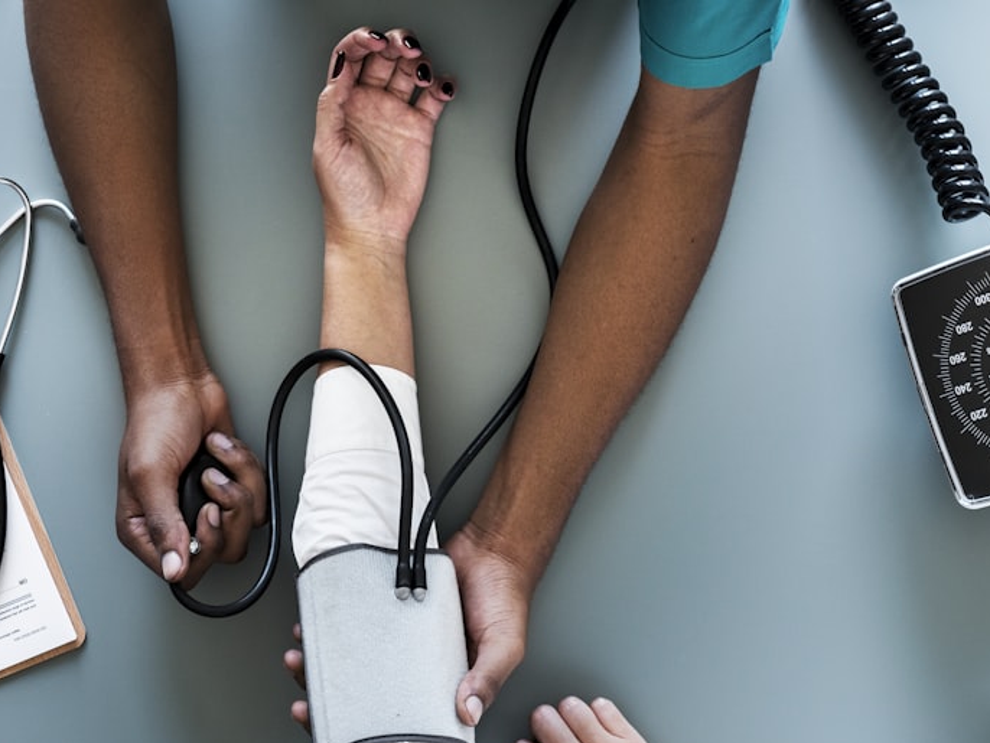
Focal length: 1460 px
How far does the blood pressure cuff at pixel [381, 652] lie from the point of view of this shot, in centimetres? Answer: about 92.1 centimetres
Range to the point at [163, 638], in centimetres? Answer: about 108.3 centimetres
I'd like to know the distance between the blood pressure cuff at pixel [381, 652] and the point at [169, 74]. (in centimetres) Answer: about 46.2 centimetres
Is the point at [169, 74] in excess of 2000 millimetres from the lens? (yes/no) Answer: no
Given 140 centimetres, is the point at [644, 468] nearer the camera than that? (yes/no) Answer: yes
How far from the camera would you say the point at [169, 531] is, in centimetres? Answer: about 100.7 centimetres
